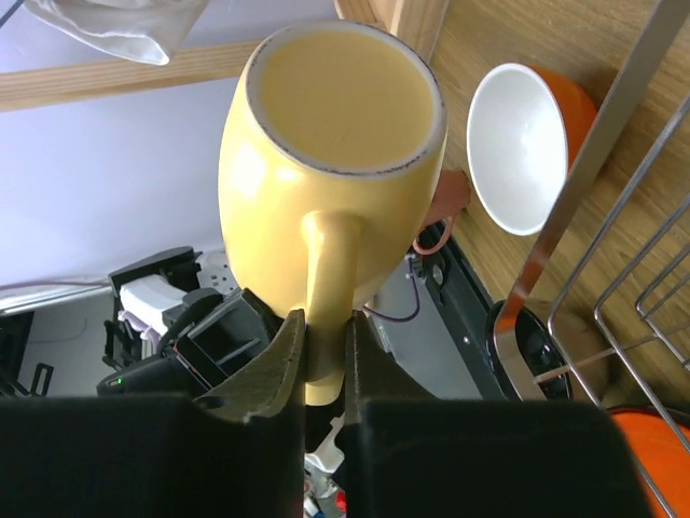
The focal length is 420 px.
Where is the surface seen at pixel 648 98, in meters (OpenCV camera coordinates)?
(0.177, -0.095, 0.246)

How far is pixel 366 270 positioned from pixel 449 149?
1.323 ft

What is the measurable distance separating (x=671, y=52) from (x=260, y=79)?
0.235 meters

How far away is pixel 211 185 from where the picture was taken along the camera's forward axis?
2.868 ft

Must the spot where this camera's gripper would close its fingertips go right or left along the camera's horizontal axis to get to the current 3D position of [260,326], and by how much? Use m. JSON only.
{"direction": "left", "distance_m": 0.033}

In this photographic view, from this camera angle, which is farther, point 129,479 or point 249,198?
point 249,198

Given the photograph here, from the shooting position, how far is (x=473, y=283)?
0.534 metres

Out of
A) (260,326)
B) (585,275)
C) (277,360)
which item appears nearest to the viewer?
(277,360)

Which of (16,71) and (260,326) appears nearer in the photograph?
(260,326)

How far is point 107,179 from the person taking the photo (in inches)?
30.65

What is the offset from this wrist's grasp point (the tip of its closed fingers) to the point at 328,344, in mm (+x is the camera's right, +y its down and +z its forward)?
(0, 7, -15)

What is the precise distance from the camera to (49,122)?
2.149 feet

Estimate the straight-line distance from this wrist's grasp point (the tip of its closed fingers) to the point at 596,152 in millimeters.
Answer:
113

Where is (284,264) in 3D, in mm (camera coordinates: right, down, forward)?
(-23, 1, 151)

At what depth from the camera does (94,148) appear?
0.717 metres

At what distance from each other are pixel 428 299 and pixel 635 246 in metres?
0.431

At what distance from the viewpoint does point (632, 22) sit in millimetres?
245

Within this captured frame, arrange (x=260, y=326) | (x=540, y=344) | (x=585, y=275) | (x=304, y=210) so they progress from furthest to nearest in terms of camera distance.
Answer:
(x=540, y=344)
(x=585, y=275)
(x=260, y=326)
(x=304, y=210)

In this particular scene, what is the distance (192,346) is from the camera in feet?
0.762

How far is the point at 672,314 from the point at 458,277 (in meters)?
0.308

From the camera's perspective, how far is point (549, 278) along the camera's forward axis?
0.376m

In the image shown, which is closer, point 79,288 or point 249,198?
point 249,198

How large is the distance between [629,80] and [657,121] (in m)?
0.147

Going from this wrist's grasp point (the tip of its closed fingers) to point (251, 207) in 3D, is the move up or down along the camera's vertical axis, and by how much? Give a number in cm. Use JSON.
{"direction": "up", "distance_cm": 3.7}

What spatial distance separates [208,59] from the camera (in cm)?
54.1

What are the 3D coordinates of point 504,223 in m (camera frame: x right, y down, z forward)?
(0.120, -0.029, 0.325)

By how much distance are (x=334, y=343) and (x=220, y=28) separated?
585mm
